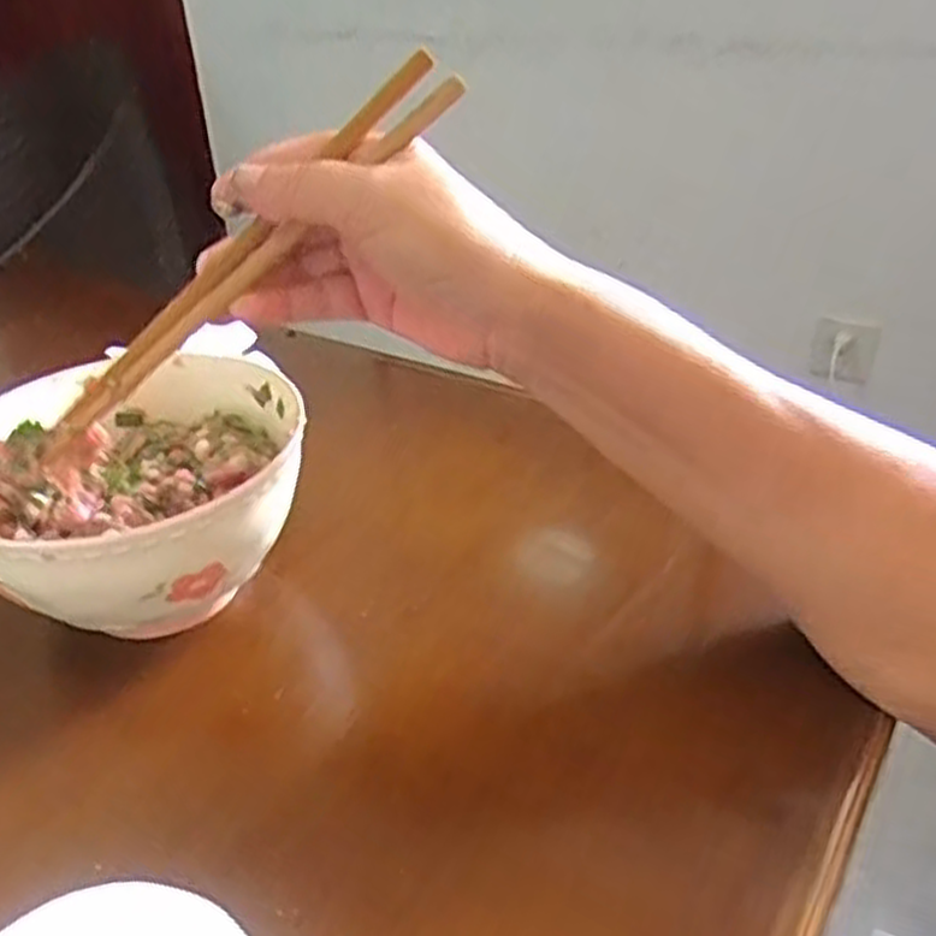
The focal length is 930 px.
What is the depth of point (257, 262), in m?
0.351
